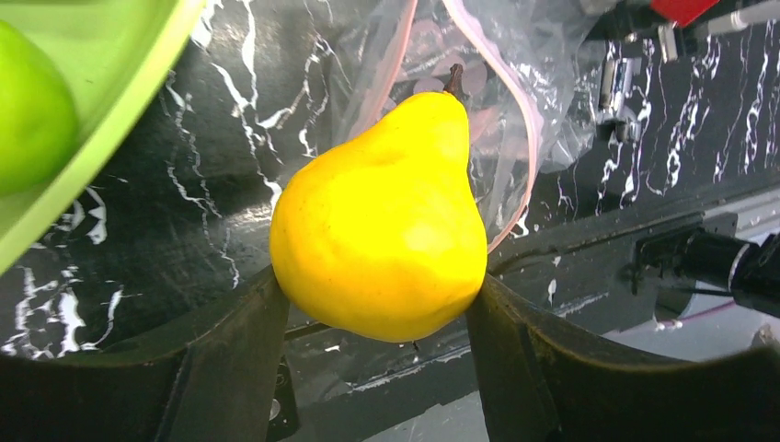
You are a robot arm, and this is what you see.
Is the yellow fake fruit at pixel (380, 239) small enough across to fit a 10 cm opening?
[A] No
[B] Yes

[B] Yes

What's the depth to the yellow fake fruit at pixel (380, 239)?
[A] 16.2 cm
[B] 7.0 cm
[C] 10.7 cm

[C] 10.7 cm

